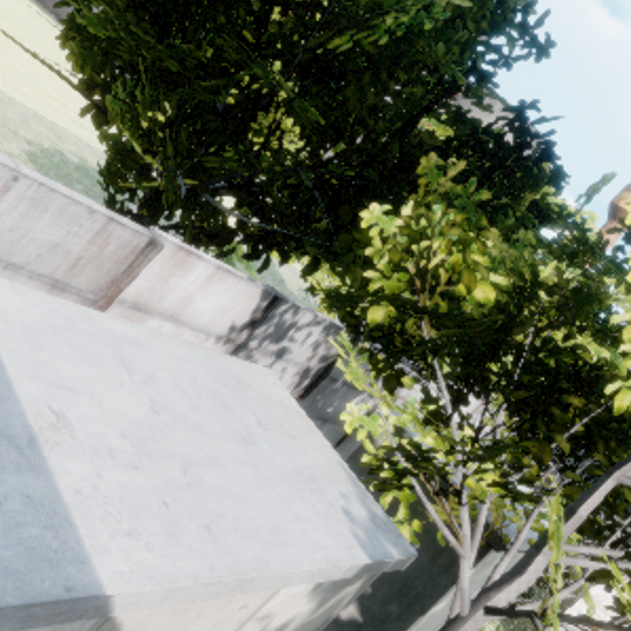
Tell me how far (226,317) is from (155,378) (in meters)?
4.38

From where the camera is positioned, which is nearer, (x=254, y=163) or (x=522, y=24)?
(x=254, y=163)

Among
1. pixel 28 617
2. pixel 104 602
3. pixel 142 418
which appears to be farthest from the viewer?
pixel 142 418

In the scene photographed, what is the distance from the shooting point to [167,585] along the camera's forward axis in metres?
3.33

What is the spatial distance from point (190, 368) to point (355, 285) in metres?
2.13

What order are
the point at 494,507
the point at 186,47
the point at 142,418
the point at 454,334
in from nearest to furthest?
1. the point at 142,418
2. the point at 454,334
3. the point at 186,47
4. the point at 494,507

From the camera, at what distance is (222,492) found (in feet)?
14.7

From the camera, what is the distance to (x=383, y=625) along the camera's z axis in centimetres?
1001

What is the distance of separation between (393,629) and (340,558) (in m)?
5.41

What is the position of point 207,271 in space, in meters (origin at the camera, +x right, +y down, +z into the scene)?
(-1.38, -0.58, 8.35)

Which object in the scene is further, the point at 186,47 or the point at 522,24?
the point at 522,24

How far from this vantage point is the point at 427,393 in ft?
30.2

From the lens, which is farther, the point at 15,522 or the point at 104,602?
the point at 104,602

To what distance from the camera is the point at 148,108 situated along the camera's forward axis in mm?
8442

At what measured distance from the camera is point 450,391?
25.7 feet

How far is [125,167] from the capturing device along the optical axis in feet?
31.0

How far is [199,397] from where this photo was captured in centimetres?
536

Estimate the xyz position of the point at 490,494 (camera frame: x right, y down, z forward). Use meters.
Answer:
(1.91, 1.97, 8.72)

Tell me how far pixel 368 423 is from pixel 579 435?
9.49ft

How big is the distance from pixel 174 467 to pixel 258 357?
6452 millimetres

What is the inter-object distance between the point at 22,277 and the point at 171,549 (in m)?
3.83

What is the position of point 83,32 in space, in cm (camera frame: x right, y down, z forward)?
(-305, -372, 806)

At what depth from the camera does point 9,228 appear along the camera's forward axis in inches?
229
